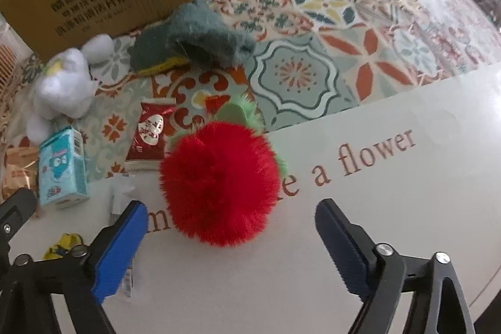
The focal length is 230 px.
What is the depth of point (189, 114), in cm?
20.3
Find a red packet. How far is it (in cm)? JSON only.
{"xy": [147, 149], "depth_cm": 17.6}
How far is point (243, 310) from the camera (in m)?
0.136
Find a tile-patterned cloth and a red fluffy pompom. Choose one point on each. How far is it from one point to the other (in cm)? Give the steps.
Tile-patterned cloth: at (345, 36), depth ≈ 22.3 cm
Red fluffy pompom: at (220, 177), depth ≈ 12.3 cm
Gap across the image ≈ 19.3 cm
Depth gap = 22.3 - 12.3 = 10.0 cm
Distance = sqrt(gap across the image^2 + depth gap^2) = sqrt(19.3^2 + 10.0^2) = 21.7 cm
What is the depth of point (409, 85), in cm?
19.1
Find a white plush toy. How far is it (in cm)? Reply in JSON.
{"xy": [65, 89], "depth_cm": 17.2}
